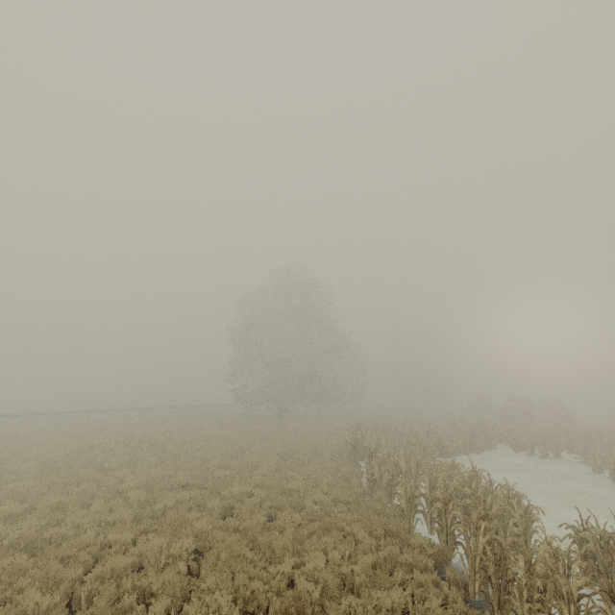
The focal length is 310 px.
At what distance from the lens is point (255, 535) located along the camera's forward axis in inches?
343

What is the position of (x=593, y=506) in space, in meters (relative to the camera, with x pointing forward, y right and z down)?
(14.37, 13.36, 9.32)

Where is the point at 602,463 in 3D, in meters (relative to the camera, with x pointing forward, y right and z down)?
(17.80, 17.10, 9.04)

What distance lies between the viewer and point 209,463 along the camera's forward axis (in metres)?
15.9

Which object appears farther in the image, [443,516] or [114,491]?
[114,491]

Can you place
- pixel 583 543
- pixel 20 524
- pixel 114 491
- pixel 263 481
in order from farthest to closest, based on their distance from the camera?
pixel 263 481 → pixel 114 491 → pixel 20 524 → pixel 583 543

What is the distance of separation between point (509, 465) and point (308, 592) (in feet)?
67.9

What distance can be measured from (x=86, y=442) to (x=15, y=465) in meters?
6.70

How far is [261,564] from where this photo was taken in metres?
7.52

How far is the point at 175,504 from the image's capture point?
34.9 feet

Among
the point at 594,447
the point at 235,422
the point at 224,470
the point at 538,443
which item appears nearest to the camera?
the point at 224,470

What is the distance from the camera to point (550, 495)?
51.7ft

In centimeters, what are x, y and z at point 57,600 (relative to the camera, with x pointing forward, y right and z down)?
(588, -479, 560)

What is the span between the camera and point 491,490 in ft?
36.2

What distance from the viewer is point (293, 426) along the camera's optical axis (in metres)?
29.2

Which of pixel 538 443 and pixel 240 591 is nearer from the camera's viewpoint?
pixel 240 591

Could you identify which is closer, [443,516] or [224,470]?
[443,516]

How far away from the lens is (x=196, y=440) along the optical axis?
2198cm
